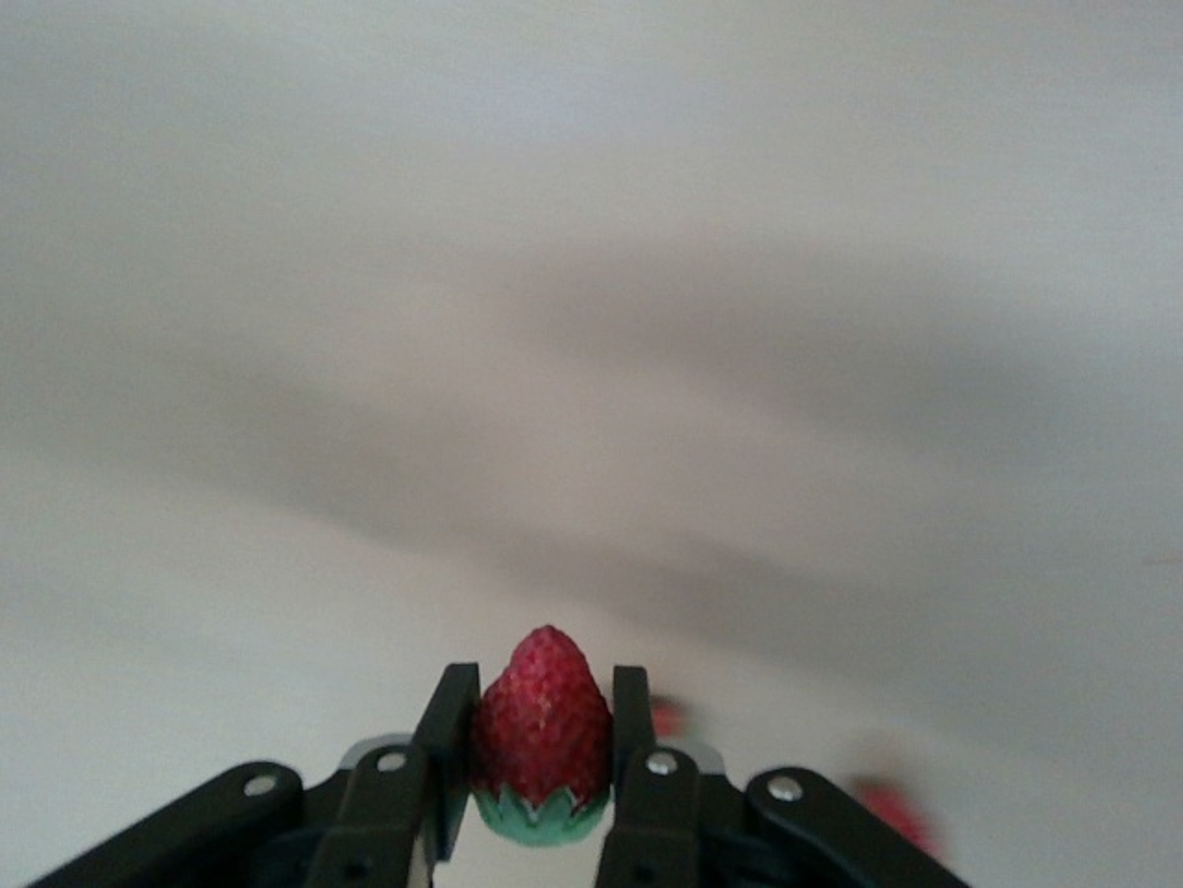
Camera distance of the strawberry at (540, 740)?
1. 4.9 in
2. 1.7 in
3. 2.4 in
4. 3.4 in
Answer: 1. 4.9 in
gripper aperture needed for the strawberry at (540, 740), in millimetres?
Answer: 26 mm
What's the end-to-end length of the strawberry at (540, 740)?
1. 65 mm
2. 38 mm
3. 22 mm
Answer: 2. 38 mm
